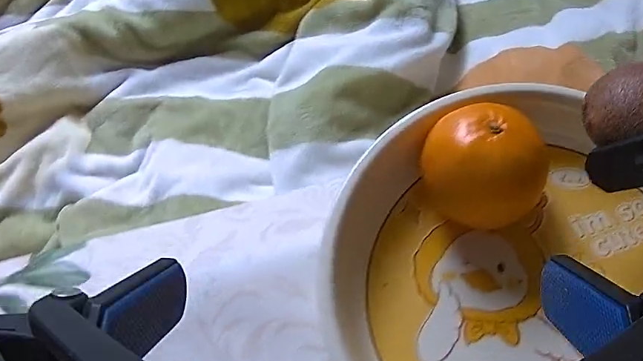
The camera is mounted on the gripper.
What's the grasp width for the small orange fruit at 484,159? 0.056 m
closest to cam between the striped flowered blanket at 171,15 and the small orange fruit at 484,159? the small orange fruit
Distance of the white bowl from the lens? 0.247 m
